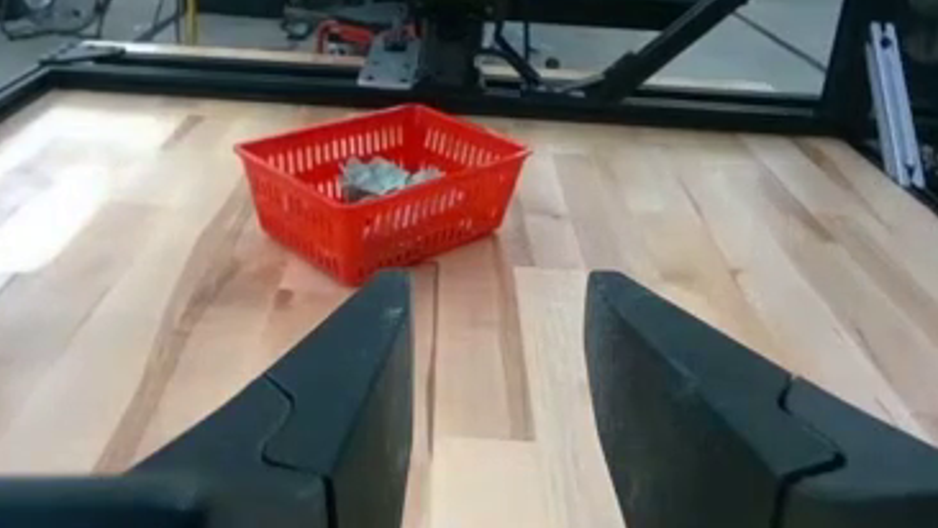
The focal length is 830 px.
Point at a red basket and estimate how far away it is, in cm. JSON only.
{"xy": [383, 231], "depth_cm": 43.5}
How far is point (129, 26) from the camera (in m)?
3.33
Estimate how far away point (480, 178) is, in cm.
46.9
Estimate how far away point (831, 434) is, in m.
0.06
